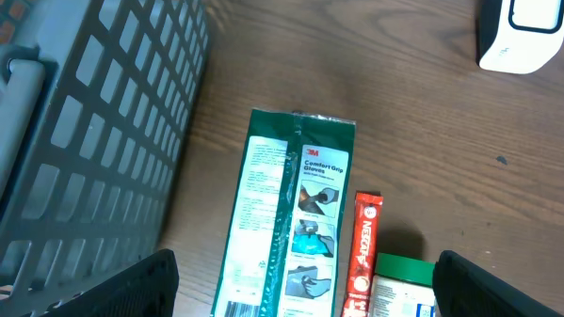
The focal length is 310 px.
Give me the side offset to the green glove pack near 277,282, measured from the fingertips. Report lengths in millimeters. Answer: 29 mm to the left.
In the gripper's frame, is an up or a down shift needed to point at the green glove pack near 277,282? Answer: Down.
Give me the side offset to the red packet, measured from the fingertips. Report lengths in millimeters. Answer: 82 mm to the right.
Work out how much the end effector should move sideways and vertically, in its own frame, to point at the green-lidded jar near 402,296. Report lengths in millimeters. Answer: 98 mm to the right and 182 mm down.
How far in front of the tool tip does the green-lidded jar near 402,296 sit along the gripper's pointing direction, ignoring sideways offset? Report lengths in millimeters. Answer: 139 mm.
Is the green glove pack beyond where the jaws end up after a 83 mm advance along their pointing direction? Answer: Yes.
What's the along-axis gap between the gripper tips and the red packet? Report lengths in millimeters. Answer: 247 mm.
